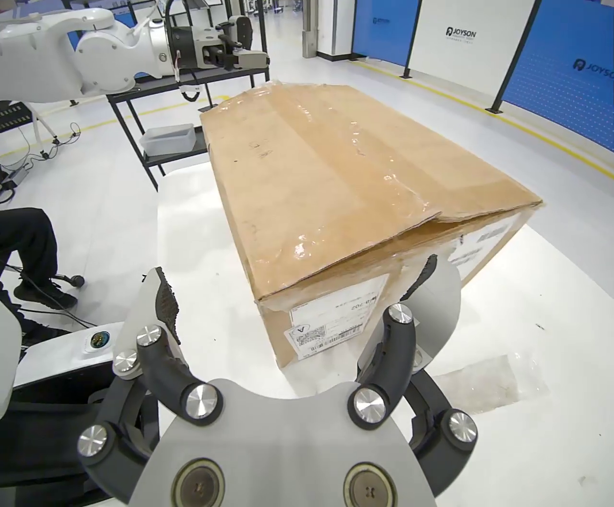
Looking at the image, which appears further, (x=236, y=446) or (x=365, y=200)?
(x=365, y=200)

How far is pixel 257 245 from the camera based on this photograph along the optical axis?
0.149 meters

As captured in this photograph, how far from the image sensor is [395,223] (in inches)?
5.40

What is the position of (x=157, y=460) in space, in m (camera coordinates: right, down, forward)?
(-0.030, 0.048, 0.048)

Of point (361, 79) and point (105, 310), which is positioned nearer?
point (105, 310)

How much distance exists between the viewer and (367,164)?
181mm

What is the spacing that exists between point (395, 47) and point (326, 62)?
3.808 ft

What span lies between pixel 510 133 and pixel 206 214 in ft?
9.154

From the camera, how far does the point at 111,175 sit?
187.6cm

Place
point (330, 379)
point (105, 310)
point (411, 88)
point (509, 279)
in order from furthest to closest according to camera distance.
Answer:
point (411, 88) → point (105, 310) → point (509, 279) → point (330, 379)

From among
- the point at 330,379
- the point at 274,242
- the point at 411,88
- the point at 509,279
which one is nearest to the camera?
the point at 274,242

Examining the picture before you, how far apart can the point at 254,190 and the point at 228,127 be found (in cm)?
13.3

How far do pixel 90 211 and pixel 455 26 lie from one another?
3922mm

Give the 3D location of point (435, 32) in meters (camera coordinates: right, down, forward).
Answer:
(1.693, -2.521, 2.471)

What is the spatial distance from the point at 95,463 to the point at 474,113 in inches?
127.14

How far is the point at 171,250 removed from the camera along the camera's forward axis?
1.176 ft

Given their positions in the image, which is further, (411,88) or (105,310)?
(411,88)

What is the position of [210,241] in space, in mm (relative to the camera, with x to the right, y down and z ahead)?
(-133, -7, 369)

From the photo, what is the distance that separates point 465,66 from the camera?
7.635ft

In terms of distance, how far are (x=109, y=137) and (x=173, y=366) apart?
3.195 m

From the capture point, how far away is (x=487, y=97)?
2.271 meters

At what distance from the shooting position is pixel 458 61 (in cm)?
238.1

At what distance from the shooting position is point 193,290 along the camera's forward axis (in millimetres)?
313
